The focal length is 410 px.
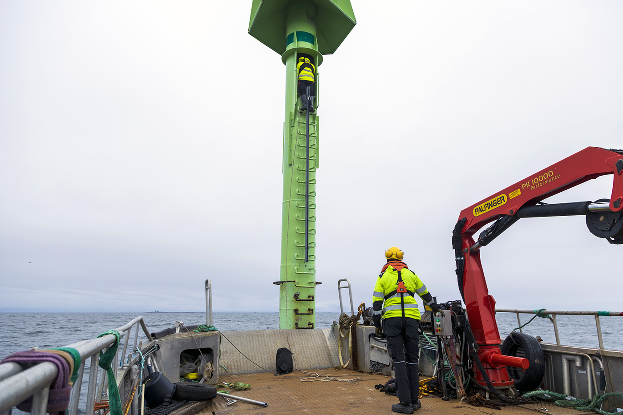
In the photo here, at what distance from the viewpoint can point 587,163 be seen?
15.6 feet

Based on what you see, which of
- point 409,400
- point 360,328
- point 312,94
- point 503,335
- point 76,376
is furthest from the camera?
point 503,335

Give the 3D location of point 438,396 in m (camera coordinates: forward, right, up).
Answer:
(6.09, 1.89, -2.81)

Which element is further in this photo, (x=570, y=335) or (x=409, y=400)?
(x=570, y=335)

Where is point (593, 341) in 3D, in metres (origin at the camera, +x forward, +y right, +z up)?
(28.97, 20.03, -9.53)

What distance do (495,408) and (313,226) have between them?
603 centimetres

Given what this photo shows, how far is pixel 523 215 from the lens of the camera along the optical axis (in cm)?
551

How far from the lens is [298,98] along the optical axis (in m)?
10.8

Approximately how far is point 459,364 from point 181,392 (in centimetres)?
390

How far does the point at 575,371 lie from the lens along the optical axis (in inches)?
228

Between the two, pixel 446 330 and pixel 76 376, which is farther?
pixel 446 330

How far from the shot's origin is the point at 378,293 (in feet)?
18.7

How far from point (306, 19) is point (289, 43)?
2.80 ft

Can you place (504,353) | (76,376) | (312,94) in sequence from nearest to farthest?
(76,376) < (504,353) < (312,94)

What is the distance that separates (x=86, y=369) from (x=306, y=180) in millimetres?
15560

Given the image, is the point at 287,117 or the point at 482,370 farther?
the point at 287,117

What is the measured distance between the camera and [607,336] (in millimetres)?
40344

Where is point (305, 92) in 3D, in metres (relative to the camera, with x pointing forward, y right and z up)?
(10.84, -0.15, 3.06)

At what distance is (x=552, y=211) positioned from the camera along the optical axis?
5145 mm

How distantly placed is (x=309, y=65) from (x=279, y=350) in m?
7.33

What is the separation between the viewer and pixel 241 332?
29.8ft

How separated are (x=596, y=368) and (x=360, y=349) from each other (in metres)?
4.35

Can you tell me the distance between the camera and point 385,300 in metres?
5.71
